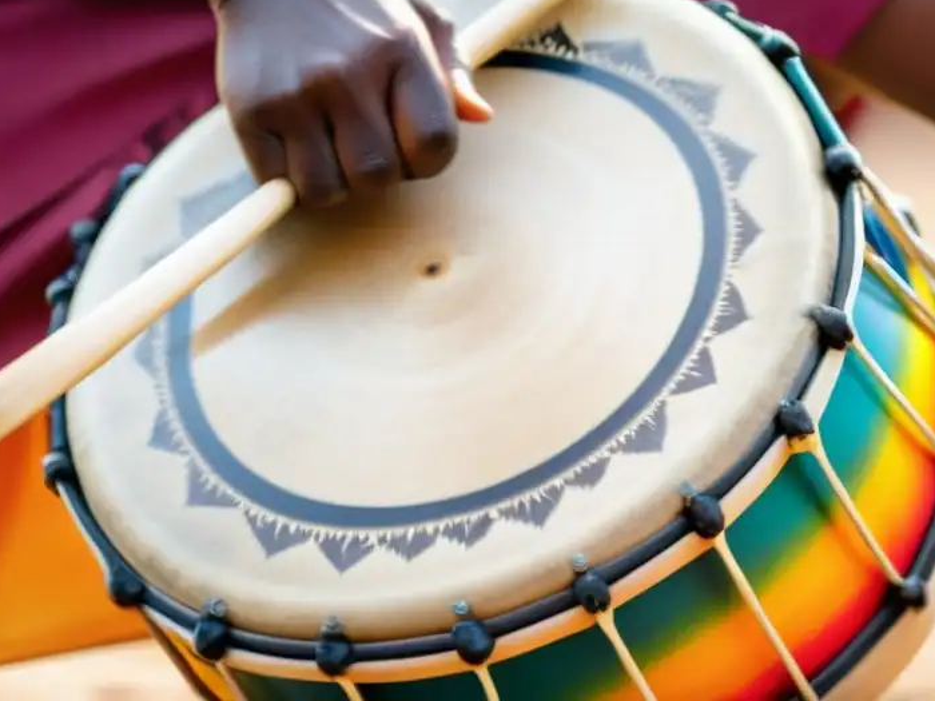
Camera-wise, the drumhead or the spot at pixel (14, 204), which is closer?
[A] the spot at pixel (14, 204)
[B] the drumhead
=> B
How far do you reckon the drumhead seen at (466, 335) is from the wooden drumstick seen at (234, 230)?
[A] 0.055 m
[B] 0.110 m
[C] 0.220 m
=> B
Not the pixel distance, the real one: how far is the spot at pixel (750, 493) from the spot at pixel (14, 204)?
[A] 0.458 m
[B] 0.729 m
=> A
What's the camera depth reading for the wooden drumstick seen at (234, 230)?
[A] 3.462 m
[B] 1.082 m
[C] 1.935 m
[D] 0.605 m
=> B
What's the depth to the spot at pixel (295, 373)?
[A] 0.720 m
[B] 1.087 m
=> B
